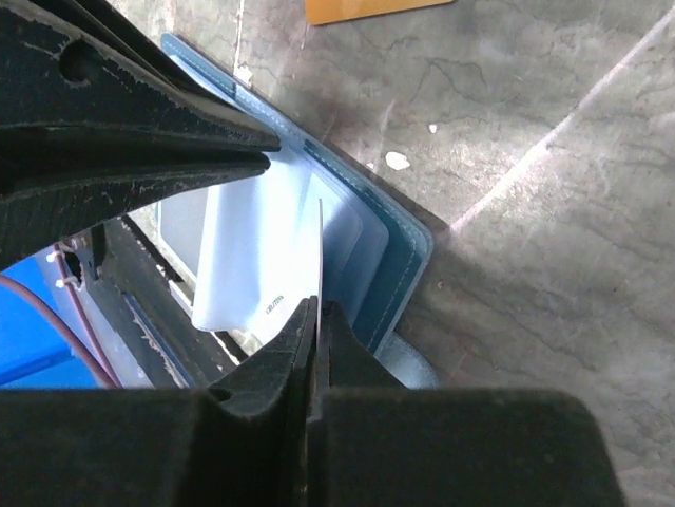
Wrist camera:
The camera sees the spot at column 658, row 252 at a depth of 3.6 inches.
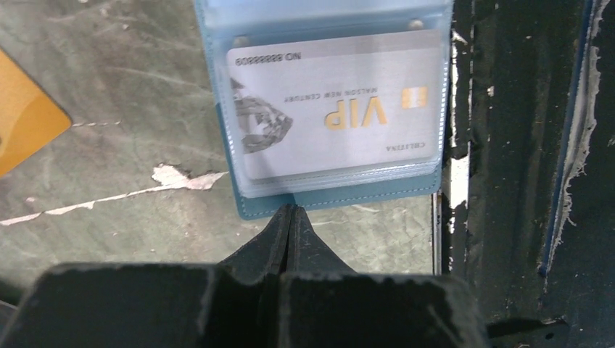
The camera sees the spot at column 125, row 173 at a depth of 5.7 inches.
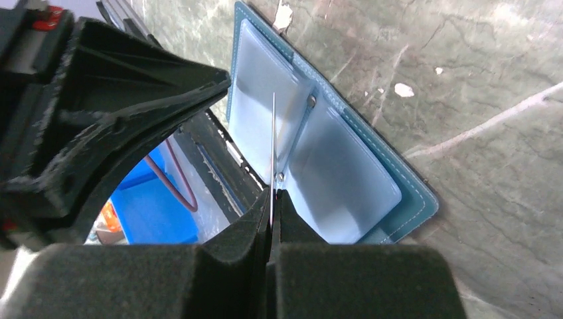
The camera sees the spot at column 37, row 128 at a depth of 4.1 inches.
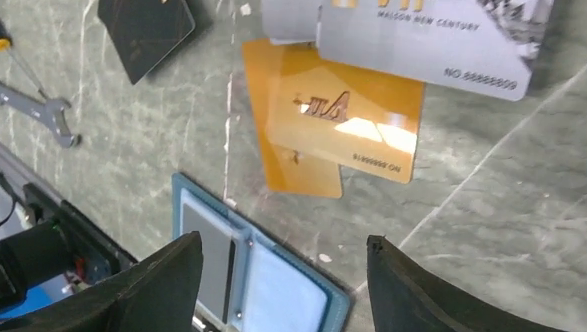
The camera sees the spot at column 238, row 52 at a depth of 9.6 inches.
